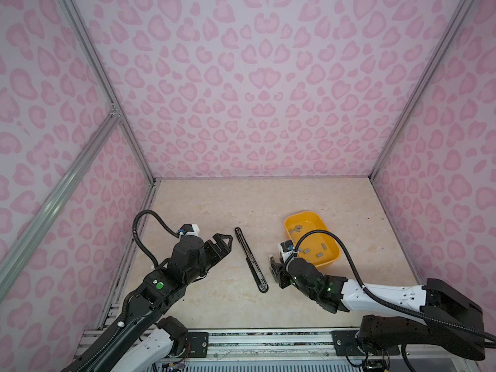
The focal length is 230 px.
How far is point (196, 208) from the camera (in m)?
1.116
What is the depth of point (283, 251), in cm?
73.3
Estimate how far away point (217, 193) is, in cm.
118.5
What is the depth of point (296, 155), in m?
1.167
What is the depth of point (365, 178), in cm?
124.7
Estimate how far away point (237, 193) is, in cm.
118.0
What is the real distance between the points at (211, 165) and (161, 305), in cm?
81.9
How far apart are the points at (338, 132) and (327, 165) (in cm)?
19.6
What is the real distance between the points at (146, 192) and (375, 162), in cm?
121.4
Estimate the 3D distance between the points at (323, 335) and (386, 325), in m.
0.243
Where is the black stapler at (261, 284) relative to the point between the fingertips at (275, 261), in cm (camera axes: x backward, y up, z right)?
-2.1, -8.9, -4.9
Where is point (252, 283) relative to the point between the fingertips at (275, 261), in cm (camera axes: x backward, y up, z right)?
-4.4, -9.5, -8.2
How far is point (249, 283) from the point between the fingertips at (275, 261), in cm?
14.0
